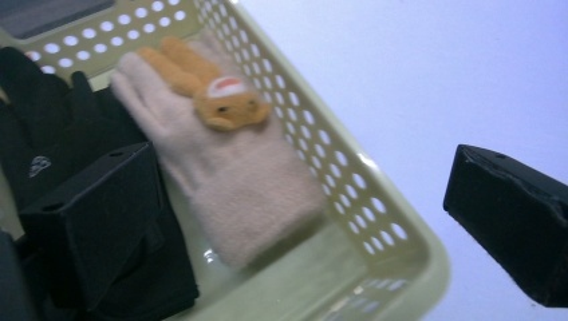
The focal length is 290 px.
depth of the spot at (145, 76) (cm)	21.9
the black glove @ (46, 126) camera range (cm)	20.3
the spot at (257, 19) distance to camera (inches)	11.5
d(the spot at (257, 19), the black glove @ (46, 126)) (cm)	20.5
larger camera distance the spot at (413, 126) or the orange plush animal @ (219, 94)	spot at (413, 126)
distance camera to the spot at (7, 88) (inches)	8.5
